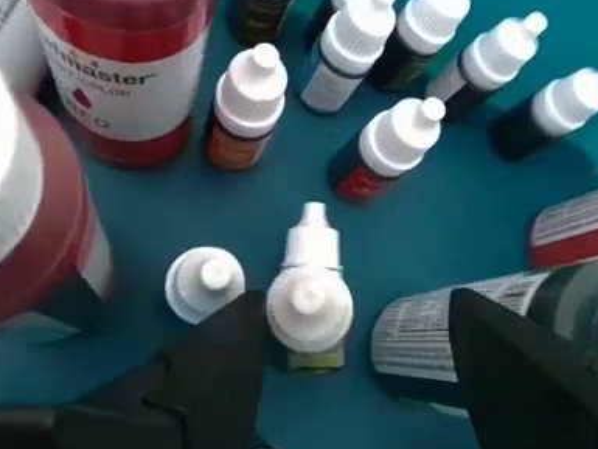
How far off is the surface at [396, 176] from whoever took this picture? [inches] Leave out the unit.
5.9
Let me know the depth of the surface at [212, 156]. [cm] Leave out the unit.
15.9
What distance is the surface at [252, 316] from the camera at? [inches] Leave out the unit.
3.6
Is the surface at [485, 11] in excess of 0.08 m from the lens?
yes
